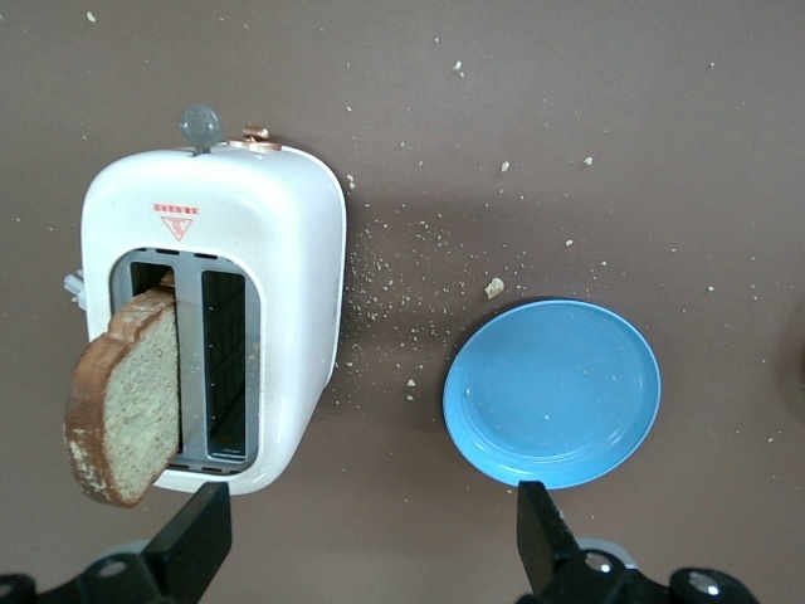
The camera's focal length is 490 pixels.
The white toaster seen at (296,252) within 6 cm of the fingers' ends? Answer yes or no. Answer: No
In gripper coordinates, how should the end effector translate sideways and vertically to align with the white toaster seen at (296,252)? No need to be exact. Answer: Shift 5 cm left and 8 cm up.
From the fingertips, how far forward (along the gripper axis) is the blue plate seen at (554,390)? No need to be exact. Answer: Around 30 cm to go.
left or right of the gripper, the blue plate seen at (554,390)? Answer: Should be right.
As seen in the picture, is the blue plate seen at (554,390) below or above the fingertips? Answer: In the picture, the blue plate seen at (554,390) is above the fingertips.
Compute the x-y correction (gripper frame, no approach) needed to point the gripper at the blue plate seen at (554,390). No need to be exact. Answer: You'd move 15 cm right and 4 cm down.
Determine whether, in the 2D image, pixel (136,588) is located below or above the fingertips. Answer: In the 2D image, pixel (136,588) is below the fingertips.
